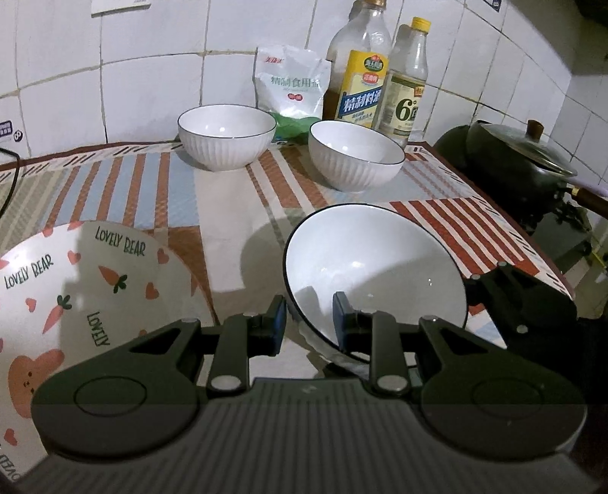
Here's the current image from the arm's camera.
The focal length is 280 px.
Does the surface at (344, 342) lie beyond 7 centimeters of the camera?
=> yep
Give a pixel on a salt bag, and its distance along the optical axis in cm.
=> (290, 83), 37 centimeters
Locate the worktop with one point.
=> (228, 212)
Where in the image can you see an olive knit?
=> The camera can't see the olive knit from here.
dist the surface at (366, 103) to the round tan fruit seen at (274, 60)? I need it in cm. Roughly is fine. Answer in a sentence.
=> I'd need a view that shows the round tan fruit, and this one doesn't.
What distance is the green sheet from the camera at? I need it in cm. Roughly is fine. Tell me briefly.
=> I don't see any green sheet in this image.
Compute the norm of the vector from the large black-rimmed bowl seen at (376, 266) to the surface at (471, 312). I need it in cm. Roughly is fine. Answer in a sentence.
=> The surface at (471, 312) lies at a distance from the large black-rimmed bowl seen at (376, 266) of about 11 centimeters.
